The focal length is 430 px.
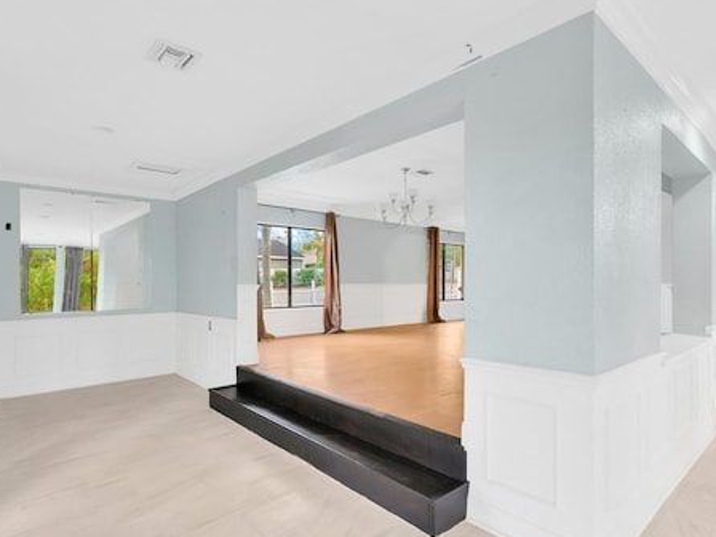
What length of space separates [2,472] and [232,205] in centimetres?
302

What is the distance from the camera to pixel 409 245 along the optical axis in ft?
30.9

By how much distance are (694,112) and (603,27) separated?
172 centimetres

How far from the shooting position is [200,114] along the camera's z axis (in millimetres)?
3180

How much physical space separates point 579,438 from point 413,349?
160 inches

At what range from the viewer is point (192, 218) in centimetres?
538

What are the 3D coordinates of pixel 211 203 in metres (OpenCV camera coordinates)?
(-1.76, -0.77, 4.97)

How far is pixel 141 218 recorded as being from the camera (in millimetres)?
5580

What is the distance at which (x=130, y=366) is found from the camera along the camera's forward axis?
17.5 ft

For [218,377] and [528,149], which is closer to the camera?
[528,149]

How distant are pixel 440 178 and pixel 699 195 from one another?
101 inches

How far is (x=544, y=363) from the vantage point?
2.14 m

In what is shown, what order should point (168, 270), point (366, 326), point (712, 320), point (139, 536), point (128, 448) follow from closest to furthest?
point (139, 536) < point (128, 448) < point (712, 320) < point (168, 270) < point (366, 326)

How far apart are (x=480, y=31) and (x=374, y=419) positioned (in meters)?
2.38

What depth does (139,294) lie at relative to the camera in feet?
18.2

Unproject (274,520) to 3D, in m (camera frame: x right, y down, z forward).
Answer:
(-0.47, 1.38, 2.29)

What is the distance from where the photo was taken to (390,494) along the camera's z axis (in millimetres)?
2431

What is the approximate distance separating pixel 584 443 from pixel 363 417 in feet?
4.69

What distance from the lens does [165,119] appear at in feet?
10.6

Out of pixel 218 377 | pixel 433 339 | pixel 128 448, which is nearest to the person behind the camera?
pixel 128 448

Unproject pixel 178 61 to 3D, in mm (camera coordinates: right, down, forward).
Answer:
(-1047, -1193, 2413)

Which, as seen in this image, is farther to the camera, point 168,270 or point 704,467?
point 168,270

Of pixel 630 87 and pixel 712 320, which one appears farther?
pixel 712 320
